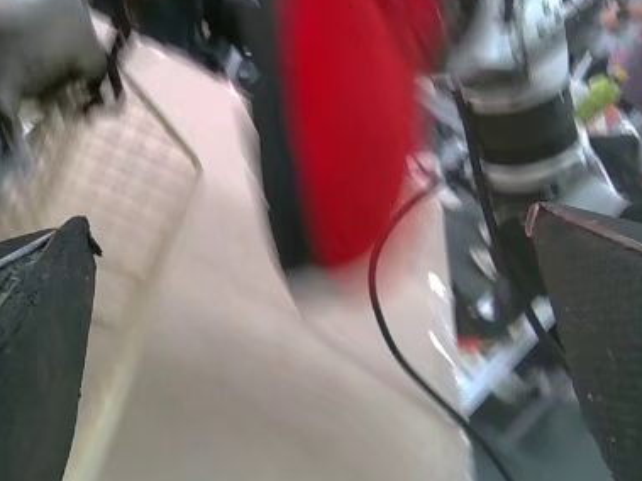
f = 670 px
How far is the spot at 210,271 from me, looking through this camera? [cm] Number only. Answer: 45.4
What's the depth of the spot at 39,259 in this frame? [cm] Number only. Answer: 7.7
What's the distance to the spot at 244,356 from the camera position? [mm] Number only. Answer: 406
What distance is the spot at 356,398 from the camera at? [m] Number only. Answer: 0.426
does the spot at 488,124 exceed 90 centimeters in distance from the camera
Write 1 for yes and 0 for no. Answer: 0
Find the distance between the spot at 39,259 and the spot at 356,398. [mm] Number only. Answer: 366
